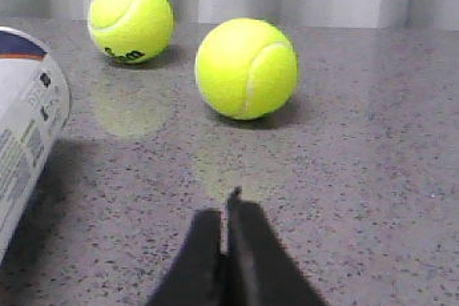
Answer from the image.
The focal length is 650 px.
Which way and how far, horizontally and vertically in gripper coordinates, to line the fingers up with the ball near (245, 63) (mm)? right 13 millimetres, down 63 millimetres
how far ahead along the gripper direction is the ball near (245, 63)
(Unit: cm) 28.2 centimetres
